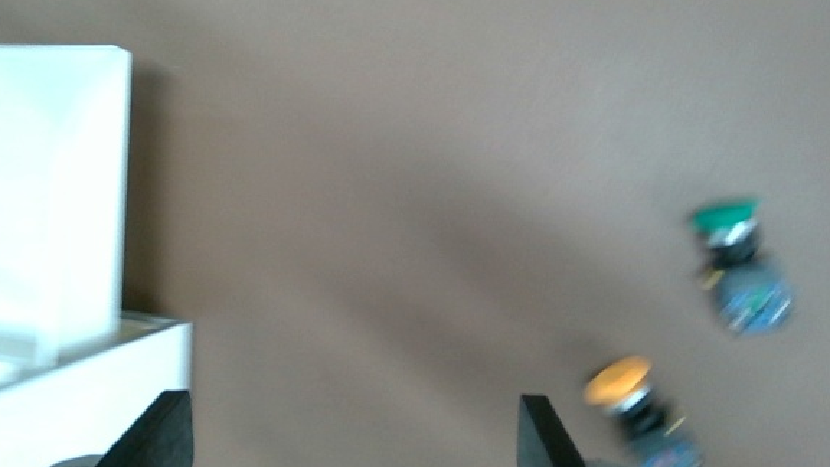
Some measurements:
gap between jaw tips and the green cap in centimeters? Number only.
29.3
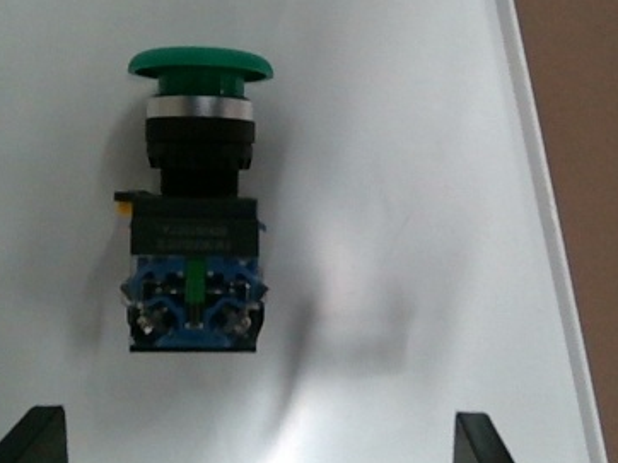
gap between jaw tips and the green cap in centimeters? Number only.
9.3
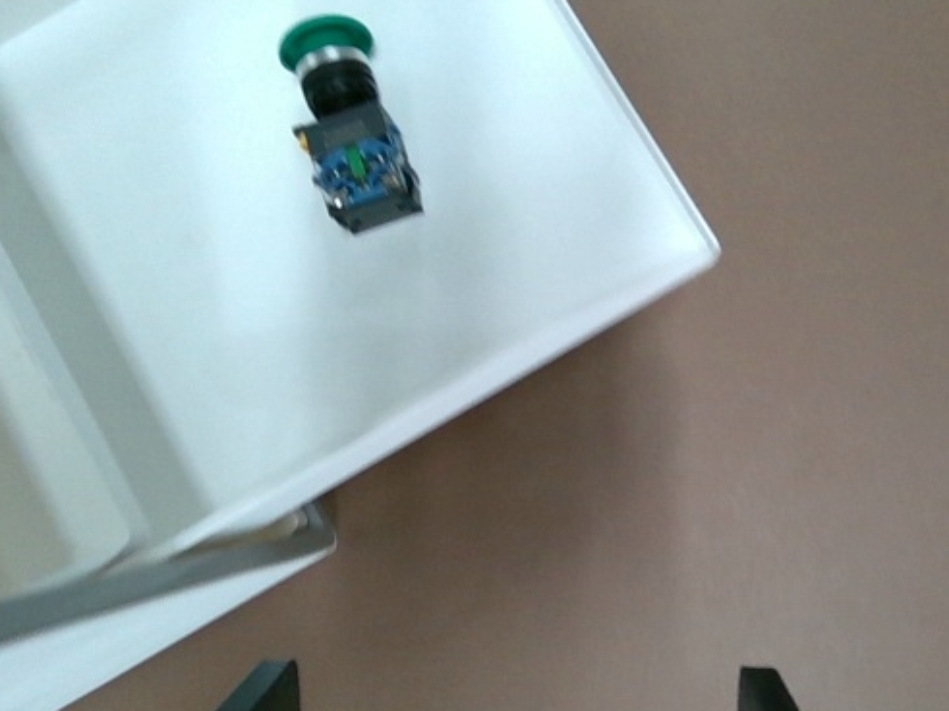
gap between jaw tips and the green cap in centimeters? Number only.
26.5
